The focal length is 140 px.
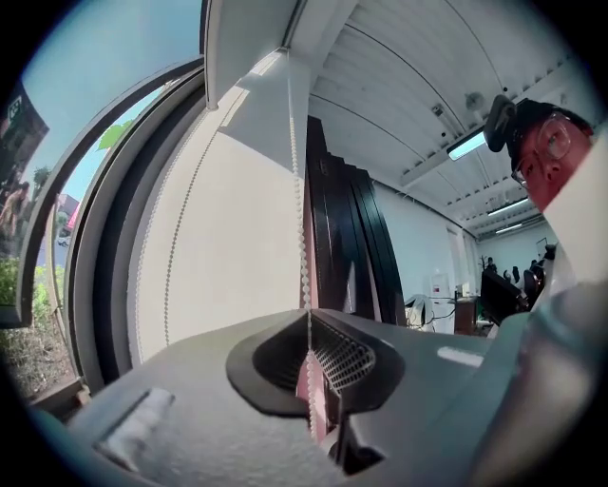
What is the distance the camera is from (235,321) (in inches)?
6.38

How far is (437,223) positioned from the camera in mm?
2617

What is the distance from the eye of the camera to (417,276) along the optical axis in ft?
6.125

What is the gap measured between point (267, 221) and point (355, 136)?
6.068ft

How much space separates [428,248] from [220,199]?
3.166 metres

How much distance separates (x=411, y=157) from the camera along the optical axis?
5.195ft

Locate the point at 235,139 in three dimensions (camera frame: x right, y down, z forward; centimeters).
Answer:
(-13.2, -19.6, 22.4)

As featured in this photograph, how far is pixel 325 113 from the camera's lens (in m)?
1.183

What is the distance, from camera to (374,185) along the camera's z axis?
204.4 cm

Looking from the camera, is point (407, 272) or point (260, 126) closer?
point (260, 126)

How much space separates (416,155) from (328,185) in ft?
7.311

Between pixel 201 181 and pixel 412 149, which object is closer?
pixel 201 181

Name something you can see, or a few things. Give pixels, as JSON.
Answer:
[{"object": "bead chain", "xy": [301, 248]}]

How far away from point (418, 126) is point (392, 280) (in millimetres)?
1902

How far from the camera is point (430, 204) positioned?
248.4cm

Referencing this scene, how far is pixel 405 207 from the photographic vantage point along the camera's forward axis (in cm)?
220.8

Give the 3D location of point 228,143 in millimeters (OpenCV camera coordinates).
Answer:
(-141, -183, 217)
